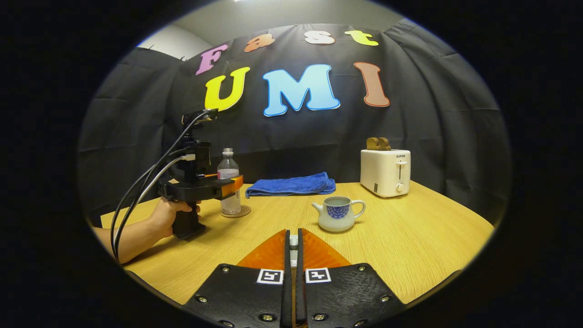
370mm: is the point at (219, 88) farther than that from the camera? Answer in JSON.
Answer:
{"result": true}
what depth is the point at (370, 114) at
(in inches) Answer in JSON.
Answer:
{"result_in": 22.3}
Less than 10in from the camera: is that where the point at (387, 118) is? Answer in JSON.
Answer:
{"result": false}
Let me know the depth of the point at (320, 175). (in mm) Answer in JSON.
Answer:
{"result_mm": 635}
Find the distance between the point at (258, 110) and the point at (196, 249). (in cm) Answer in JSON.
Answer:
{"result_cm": 67.1}
